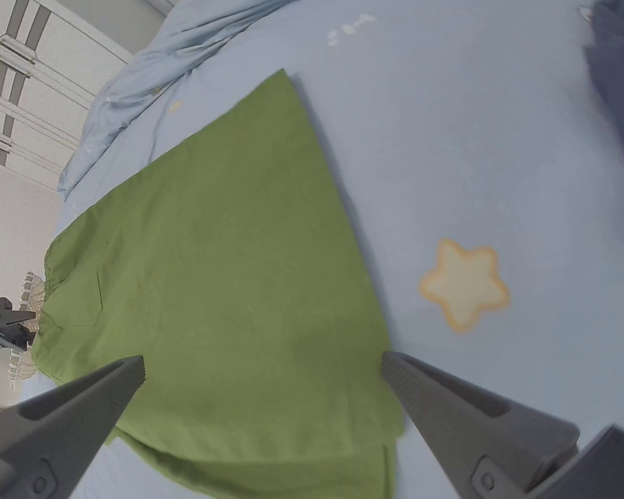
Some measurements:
Query: The point at column 189, row 268 vs the point at column 400, row 214: is the first one nearer the camera?
Result: No.
Query: The point at column 425, row 268 vs the point at column 402, row 132: is the first one nearer the camera?
Result: Yes.
Query: The point at column 127, row 331 vs the point at column 409, row 146: is the first one nearer the camera?
Result: No.
Query: What's the spatial distance between the point at column 329, row 351 and the point at column 189, row 268?
Result: 11 centimeters.
Query: Does the point at column 329, row 351 lie beyond 25 centimeters of the camera?
Result: No.
Query: Calculate the distance from the point at column 127, row 331 to the point at column 400, row 214.
Result: 21 centimeters.
